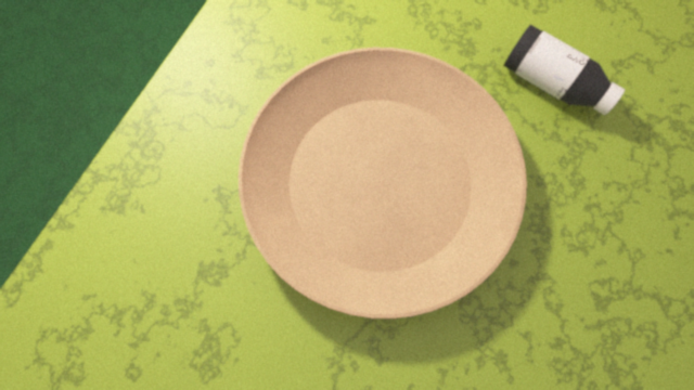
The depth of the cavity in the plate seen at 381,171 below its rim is 2.9cm.
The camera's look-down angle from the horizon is 72 degrees.
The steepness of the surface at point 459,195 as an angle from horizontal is 0 degrees.
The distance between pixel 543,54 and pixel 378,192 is 21.4cm.
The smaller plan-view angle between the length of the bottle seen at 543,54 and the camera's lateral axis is 36 degrees.
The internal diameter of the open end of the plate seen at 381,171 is 26.6cm.
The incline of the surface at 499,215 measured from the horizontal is 35 degrees.
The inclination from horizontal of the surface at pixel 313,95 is 33 degrees.
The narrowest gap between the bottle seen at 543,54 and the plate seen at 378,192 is 4.6cm.
